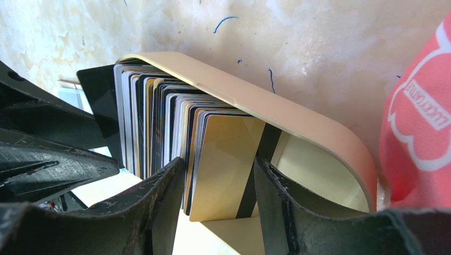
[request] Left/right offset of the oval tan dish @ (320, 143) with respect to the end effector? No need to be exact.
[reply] right 2 inches
